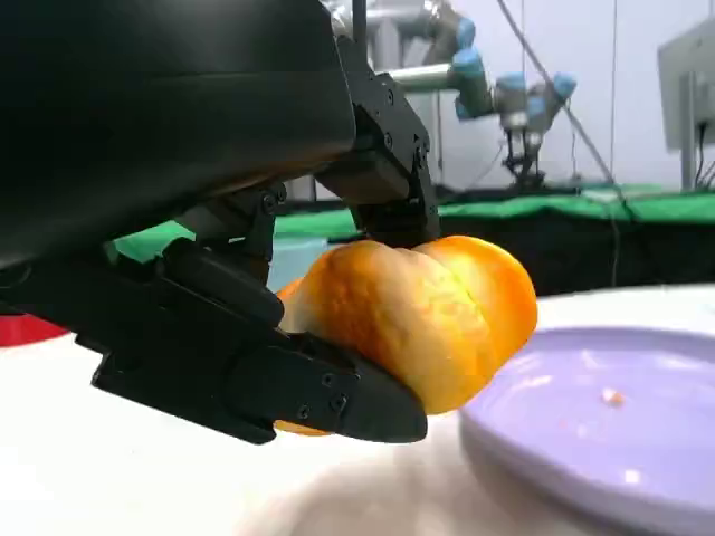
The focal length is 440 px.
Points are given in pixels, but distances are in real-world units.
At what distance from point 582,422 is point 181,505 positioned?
20.1cm

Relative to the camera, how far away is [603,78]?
1950mm

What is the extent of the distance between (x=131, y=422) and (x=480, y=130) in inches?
78.76

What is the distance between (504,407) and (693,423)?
0.092 metres

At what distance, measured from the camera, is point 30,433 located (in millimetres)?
270

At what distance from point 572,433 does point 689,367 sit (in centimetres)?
11.0

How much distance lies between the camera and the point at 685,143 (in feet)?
4.300

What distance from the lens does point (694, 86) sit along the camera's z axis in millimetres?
1256

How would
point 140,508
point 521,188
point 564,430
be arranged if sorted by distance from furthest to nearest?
point 521,188 → point 564,430 → point 140,508

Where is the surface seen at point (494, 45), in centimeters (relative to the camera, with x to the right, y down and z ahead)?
(57.9, -99.8, 193.2)

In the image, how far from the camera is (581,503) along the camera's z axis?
15.7 cm

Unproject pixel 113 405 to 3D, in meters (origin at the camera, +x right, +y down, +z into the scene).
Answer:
(-0.173, 0.095, 0.302)

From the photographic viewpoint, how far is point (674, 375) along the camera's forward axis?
10.54 inches

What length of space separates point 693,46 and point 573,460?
155.1 centimetres

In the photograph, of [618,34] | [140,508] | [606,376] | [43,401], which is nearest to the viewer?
[140,508]

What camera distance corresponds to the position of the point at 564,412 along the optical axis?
0.792ft

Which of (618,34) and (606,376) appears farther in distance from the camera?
(618,34)

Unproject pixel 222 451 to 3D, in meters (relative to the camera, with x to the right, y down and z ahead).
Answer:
(-0.075, 0.098, 0.234)

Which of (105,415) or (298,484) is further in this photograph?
(105,415)

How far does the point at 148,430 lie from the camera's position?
0.263m

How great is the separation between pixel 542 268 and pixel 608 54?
166.4 cm

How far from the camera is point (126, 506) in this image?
195 mm

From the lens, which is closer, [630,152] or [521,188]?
[521,188]
